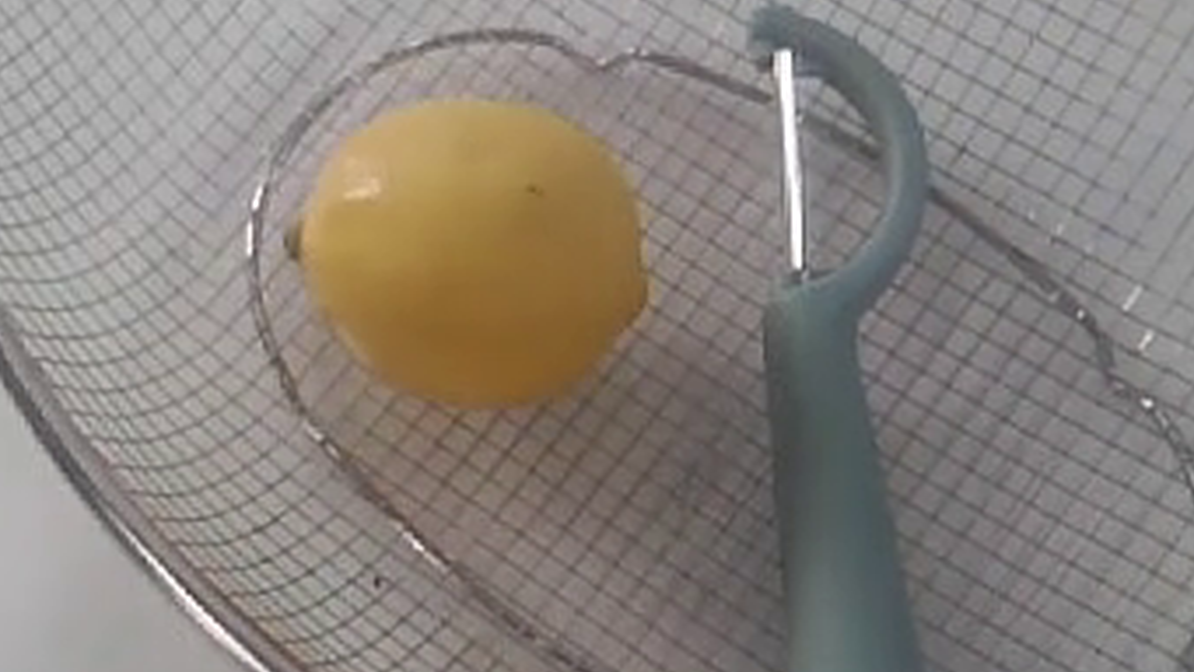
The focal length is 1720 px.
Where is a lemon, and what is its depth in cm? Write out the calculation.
Position in the image: (467, 246)
Edges: (361, 130), (594, 362)
Size in the image = √((594 − 361)² + (362 − 130)²) = 329 px
Real size ≈ 6.1 cm
Distance = focal length × real size / size in the image = 1720 × 6.1 / 329 = 31.9 cm
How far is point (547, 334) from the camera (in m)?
0.315
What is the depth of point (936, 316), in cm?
36.2
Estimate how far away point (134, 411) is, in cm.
33.9
